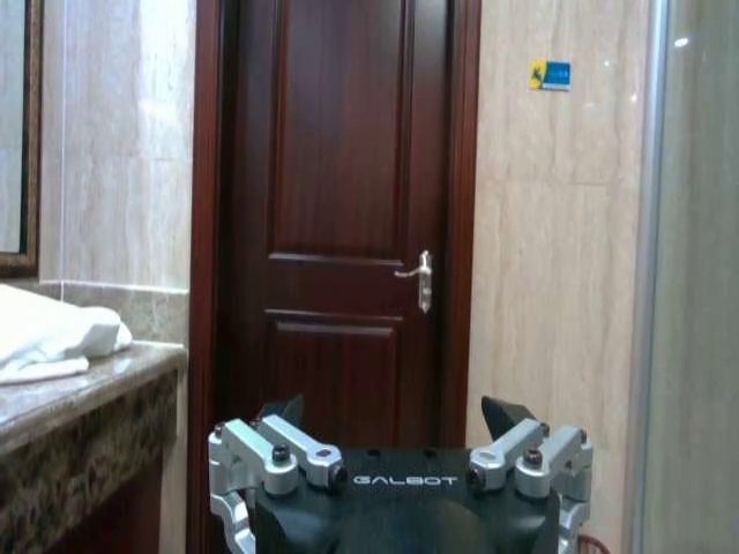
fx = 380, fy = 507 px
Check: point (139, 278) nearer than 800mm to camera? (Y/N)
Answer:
N.
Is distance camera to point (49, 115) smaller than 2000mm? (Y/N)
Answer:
Y.
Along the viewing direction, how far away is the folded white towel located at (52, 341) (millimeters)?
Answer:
780mm.
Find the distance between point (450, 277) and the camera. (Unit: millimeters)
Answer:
1131mm.
